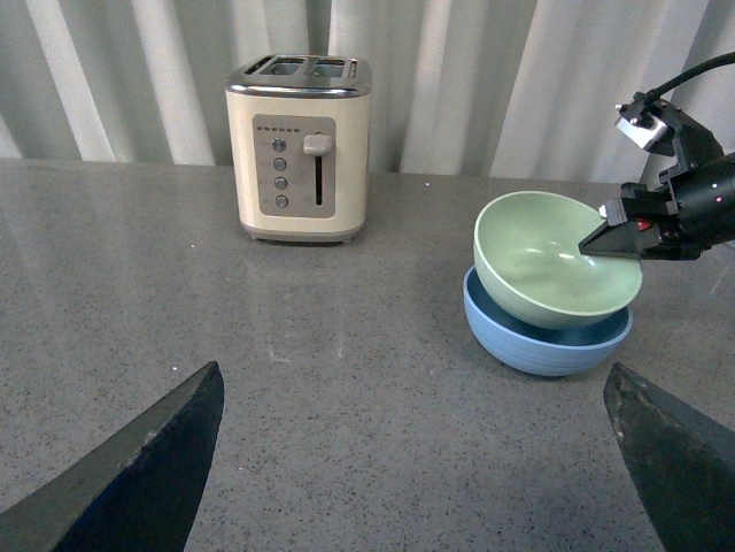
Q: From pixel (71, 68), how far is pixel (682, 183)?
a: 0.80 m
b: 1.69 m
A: a
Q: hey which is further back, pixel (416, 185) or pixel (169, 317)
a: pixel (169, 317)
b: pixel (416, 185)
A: b
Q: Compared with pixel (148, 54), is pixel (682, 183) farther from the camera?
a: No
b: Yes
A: a
